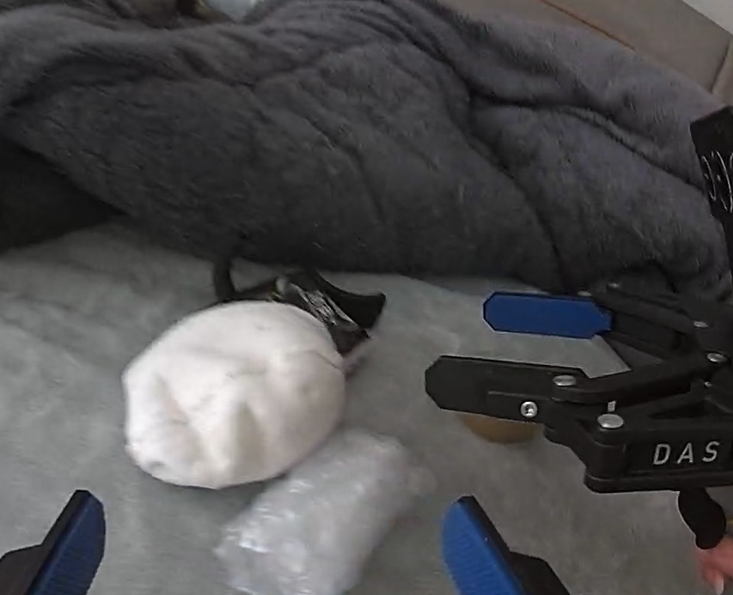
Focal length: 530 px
What distance separates the spot at [314, 364] from the camera (millimeters)? Use a full sentence. The picture puts the spot at [314, 364] at a depth of 154mm.
How far do you reckon the spot at [667, 335] is from the spot at [450, 277] (millimeters)? Use a full sentence. As the crow flies, the spot at [667, 335] to the spot at [450, 277] is 183mm.
what depth is the spot at [334, 384] at
Give it in millimeters. Tell me briefly. The depth of the spot at [334, 384] is 157mm.
Please identify which of the spot at [64, 393] and the spot at [667, 335] is nearest the camera. Use a full sentence. Between the spot at [64, 393] and the spot at [667, 335], the lens is nearest to the spot at [64, 393].
Work out how far the spot at [450, 277] is from the camera's viewpoint. Give it in millimeters. Tell me briefly. From the lens, the spot at [450, 277] is about 363mm away.
If you stretched a string from the spot at [314, 364] straight to the spot at [64, 393], how long would it be (millimeters)? Use a full sentence. The distance from the spot at [314, 364] to the spot at [64, 393] is 93mm.
Of the spot at [253, 573] and the spot at [408, 74], which one is farther from the camera? Use a full sentence. Comparing the spot at [408, 74] with the spot at [253, 573], the object at greater depth is the spot at [408, 74].
